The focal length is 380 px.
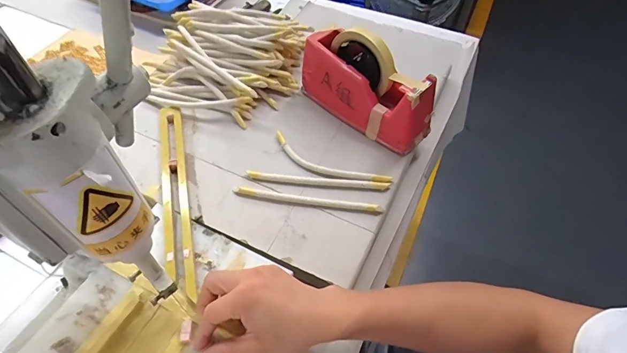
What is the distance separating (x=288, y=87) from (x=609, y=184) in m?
1.041

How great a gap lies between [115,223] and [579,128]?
114.9cm

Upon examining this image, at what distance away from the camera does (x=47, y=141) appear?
0.635 feet

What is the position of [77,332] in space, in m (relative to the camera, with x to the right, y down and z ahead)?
(-0.240, 0.159, 0.386)

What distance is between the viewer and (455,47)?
705mm

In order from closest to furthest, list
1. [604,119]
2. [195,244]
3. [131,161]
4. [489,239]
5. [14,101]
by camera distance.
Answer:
[14,101] < [195,244] < [131,161] < [604,119] < [489,239]

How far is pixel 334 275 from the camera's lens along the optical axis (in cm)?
42.3

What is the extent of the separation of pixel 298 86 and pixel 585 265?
46.73 inches

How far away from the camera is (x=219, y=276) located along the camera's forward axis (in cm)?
37.4

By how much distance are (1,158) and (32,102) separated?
0.031 metres

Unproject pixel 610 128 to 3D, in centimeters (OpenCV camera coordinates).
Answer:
(74.6, -12.1, 95.2)

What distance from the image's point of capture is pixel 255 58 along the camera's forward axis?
1.897 feet

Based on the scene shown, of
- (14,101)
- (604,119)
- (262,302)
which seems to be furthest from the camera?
(604,119)

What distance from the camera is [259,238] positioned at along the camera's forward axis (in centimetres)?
45.0

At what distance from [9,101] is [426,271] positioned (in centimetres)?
116.4

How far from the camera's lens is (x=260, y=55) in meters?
0.573

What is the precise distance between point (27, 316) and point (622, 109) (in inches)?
46.48

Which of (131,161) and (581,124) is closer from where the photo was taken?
(131,161)

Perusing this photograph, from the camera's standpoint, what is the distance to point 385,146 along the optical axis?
531 millimetres

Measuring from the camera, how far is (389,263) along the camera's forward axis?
491mm

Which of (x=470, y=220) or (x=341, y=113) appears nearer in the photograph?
(x=341, y=113)

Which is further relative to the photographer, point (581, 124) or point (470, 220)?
point (470, 220)

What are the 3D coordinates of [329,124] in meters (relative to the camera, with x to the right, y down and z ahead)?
(0.024, -0.077, 0.561)
